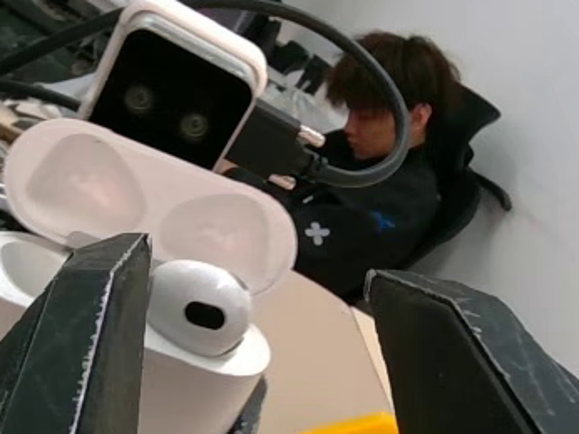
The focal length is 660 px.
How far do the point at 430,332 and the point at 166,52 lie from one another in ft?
0.41

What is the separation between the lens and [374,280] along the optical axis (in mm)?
110

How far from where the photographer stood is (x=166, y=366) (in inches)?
4.67

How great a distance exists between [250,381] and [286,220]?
3.4cm

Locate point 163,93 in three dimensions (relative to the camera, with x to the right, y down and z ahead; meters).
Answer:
(-0.036, -0.035, 0.186)

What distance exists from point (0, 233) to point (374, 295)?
0.09m

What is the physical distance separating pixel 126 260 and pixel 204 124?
0.11 m

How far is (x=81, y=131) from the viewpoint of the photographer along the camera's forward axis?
0.14 meters

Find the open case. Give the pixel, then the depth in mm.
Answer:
(114,325), 69 mm

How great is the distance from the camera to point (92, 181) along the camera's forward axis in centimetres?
14.1

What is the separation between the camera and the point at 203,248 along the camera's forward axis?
138 mm

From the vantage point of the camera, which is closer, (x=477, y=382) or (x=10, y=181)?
(x=477, y=382)

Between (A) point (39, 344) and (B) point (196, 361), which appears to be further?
(B) point (196, 361)

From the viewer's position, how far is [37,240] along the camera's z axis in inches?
5.59

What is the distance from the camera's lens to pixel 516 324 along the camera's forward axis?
0.08 metres

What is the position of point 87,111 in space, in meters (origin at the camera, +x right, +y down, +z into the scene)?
(-0.059, -0.031, 0.188)

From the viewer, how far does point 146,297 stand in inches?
4.03

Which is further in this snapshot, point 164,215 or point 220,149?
point 220,149
